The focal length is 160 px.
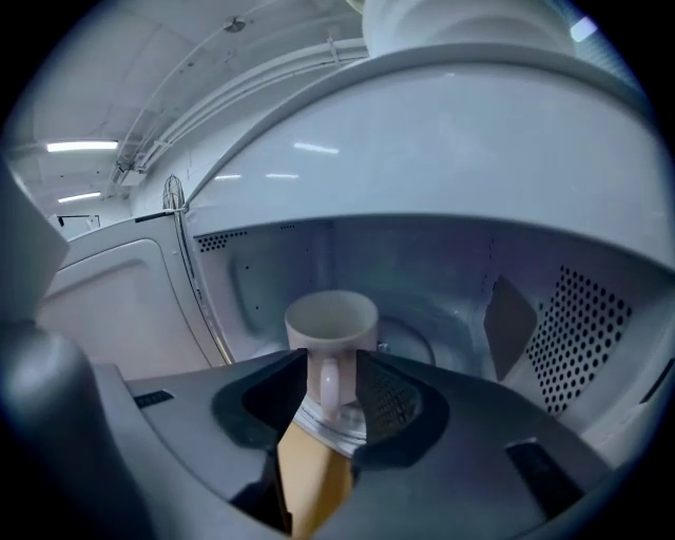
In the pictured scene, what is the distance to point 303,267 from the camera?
0.293 metres

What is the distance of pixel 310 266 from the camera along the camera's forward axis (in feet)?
1.020

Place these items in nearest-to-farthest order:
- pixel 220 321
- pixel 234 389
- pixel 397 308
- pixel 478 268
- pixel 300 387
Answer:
pixel 234 389 < pixel 300 387 < pixel 220 321 < pixel 478 268 < pixel 397 308

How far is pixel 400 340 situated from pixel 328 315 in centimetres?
14.8

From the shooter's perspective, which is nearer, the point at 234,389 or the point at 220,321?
the point at 234,389

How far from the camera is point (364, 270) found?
329 mm

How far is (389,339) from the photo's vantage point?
22.6 centimetres

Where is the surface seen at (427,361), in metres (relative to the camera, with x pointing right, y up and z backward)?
(0.124, -0.118, -0.176)

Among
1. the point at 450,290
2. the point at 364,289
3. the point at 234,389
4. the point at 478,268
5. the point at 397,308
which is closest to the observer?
the point at 234,389

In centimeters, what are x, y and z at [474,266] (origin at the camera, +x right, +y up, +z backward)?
(22.6, 0.9, -20.8)

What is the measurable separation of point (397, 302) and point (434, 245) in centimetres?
13.2

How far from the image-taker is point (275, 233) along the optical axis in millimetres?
227

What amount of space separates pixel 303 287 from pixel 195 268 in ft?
0.607

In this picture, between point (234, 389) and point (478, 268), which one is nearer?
point (234, 389)

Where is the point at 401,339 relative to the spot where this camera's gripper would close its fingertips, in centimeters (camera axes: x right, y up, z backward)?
(11.0, -5.1, -11.6)

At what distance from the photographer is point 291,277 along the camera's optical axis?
0.271 meters

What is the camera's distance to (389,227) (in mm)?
277

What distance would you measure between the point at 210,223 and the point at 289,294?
0.194 meters

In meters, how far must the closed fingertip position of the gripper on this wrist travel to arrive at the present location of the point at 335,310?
0.038

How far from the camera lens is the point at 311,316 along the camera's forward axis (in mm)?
137

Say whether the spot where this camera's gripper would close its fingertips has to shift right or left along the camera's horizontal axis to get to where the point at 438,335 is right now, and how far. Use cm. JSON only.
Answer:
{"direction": "right", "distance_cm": 17.1}

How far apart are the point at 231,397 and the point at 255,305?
18.4cm

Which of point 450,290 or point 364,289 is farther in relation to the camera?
point 364,289

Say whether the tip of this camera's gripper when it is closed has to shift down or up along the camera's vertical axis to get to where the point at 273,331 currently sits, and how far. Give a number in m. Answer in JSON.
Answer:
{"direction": "down", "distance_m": 0.043}

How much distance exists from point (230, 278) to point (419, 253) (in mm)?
292

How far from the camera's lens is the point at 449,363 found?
0.535ft

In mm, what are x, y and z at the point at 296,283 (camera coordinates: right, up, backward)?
(-67, -21, -283)
